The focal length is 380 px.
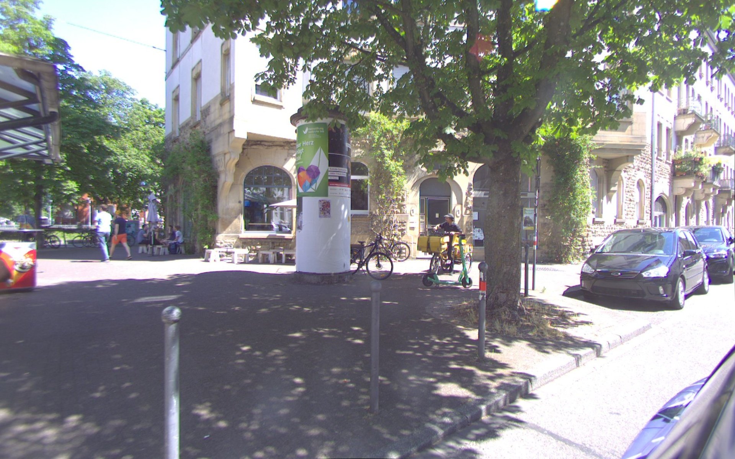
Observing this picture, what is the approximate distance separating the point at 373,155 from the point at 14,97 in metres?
10.6

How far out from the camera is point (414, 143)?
5460mm

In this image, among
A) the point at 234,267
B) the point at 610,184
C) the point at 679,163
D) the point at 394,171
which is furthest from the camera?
the point at 679,163

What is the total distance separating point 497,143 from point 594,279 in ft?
14.3

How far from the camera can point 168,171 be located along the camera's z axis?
17.8 m

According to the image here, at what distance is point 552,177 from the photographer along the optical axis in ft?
49.1

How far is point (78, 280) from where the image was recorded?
834 centimetres

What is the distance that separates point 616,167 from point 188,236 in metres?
18.4

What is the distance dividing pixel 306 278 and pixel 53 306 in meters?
4.58

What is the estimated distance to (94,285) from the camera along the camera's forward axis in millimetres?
7795

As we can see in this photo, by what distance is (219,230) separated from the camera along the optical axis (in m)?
13.9

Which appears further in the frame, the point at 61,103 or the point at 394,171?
the point at 394,171

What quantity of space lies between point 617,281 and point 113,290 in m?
9.98

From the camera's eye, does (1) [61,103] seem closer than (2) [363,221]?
Yes

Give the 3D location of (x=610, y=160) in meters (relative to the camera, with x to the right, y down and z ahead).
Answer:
(10.77, -2.69, 16.50)

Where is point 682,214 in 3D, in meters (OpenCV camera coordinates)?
(20.73, -0.68, 24.62)

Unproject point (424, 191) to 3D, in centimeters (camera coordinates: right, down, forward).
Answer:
(243, -126, 1487)

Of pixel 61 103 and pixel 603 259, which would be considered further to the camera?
pixel 603 259

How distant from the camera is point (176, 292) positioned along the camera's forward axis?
729 cm

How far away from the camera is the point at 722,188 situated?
31.3 metres

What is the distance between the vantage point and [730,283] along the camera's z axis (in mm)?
10454

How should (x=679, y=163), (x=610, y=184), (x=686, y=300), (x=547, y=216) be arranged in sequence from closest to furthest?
(x=686, y=300), (x=547, y=216), (x=610, y=184), (x=679, y=163)

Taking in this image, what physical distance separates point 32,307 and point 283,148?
949 cm
